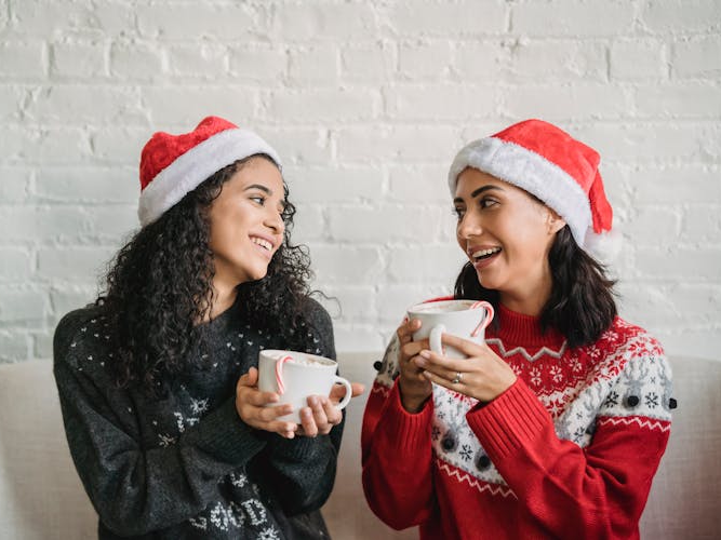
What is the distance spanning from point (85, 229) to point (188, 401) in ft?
2.16

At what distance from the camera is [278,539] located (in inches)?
51.5

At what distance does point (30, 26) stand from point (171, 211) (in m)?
0.75

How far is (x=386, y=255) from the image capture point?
1.79m

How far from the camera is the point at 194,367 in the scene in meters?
1.33

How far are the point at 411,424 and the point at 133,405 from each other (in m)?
0.48

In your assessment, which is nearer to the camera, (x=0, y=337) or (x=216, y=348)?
(x=216, y=348)

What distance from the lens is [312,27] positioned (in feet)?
5.77

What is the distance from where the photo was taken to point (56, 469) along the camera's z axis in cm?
162

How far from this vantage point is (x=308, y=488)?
1.32 metres

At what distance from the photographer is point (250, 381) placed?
1198 millimetres

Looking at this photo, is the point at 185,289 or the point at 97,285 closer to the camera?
the point at 185,289

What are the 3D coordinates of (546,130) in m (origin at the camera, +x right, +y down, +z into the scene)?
(0.33, -0.25, 1.36)

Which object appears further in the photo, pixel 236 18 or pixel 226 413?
pixel 236 18

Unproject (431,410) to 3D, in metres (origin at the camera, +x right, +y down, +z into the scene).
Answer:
(0.12, 0.24, 1.31)

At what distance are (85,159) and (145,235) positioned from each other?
1.65ft

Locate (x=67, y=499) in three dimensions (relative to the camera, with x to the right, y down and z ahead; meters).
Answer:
(-0.62, 0.49, 1.61)

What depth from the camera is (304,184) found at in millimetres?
1776

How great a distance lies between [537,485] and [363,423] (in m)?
0.36

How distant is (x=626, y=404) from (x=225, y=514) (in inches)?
27.4

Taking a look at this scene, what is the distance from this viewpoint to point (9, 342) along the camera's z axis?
1820 millimetres
